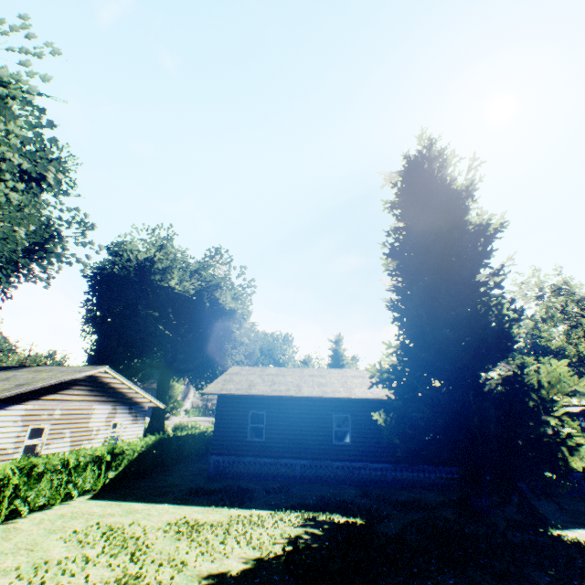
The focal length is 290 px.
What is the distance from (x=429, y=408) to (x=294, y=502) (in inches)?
282

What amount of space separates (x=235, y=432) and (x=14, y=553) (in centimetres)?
1036

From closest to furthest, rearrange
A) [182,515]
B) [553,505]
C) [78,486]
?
[182,515]
[78,486]
[553,505]

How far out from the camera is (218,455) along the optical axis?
1695 centimetres

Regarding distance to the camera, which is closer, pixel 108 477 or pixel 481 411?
pixel 481 411

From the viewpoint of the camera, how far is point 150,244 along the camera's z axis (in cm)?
3000

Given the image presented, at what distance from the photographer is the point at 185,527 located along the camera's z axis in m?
9.90

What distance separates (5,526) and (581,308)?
48271 mm

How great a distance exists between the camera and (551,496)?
9.67m

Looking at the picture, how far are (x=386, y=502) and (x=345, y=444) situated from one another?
3.74 metres

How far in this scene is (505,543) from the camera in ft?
30.9

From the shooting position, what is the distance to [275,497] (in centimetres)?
1341

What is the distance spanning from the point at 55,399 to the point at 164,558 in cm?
1183

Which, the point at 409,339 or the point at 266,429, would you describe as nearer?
the point at 409,339

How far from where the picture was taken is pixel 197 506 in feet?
39.1

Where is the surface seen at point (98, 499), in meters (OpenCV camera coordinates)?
(-8.22, 8.76, 12.38)

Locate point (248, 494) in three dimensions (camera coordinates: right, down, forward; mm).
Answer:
(-2095, 9523, 13820)

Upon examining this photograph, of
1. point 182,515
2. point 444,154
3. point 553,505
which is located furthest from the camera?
point 444,154

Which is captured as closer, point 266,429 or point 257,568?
point 257,568

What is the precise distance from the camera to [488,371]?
14438 mm

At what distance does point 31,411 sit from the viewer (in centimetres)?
1429

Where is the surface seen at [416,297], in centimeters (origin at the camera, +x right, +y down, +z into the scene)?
(613, 25, 1448)

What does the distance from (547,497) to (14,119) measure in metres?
22.2
